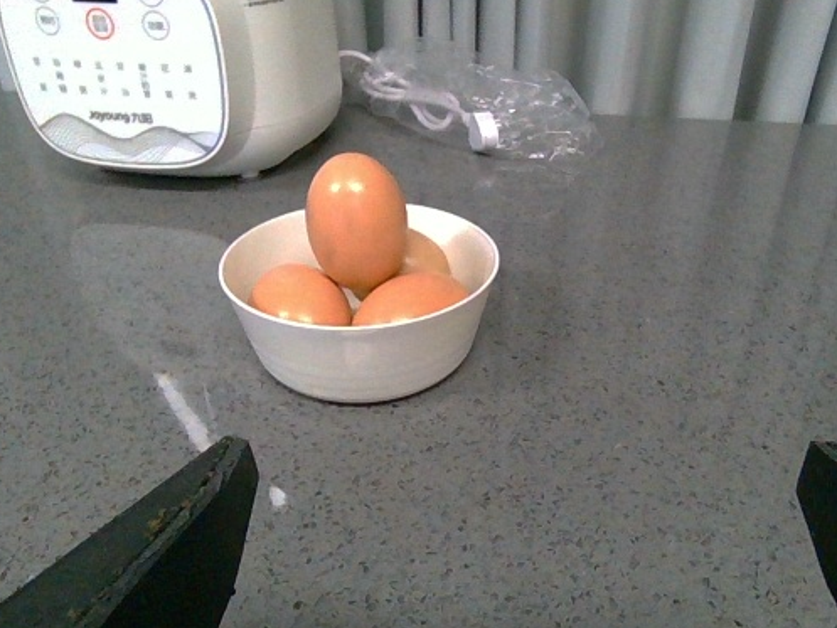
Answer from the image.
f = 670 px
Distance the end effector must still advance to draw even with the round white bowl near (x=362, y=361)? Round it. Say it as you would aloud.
thirteen centimetres

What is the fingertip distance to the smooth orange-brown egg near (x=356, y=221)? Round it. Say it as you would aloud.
eighteen centimetres

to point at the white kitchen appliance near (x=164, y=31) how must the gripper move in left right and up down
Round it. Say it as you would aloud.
nineteen centimetres to the left; one centimetre up

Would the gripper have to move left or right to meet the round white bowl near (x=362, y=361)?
left

